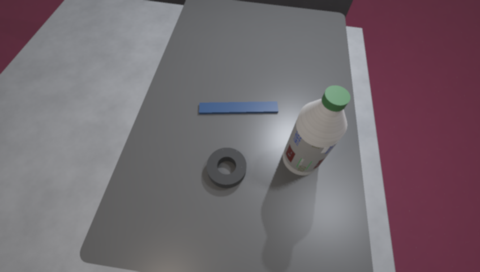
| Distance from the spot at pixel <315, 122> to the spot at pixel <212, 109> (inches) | 9 |
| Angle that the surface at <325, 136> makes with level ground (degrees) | 60 |
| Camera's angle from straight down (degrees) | 30 |
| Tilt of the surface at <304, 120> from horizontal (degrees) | 61 |
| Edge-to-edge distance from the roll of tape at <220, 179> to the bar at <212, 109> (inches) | 3 |
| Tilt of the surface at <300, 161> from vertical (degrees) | 0 |
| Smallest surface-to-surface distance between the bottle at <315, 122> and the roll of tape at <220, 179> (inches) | 3 |
